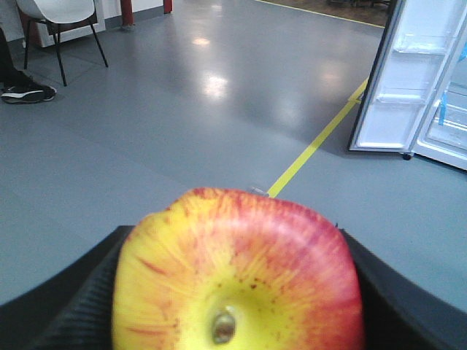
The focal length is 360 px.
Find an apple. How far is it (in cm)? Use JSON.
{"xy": [230, 269], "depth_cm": 8.7}
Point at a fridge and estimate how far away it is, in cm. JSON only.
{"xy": [412, 112], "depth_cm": 199.7}
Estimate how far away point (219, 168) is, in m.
1.999
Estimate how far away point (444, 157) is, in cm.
214.7
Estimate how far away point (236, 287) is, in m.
0.088
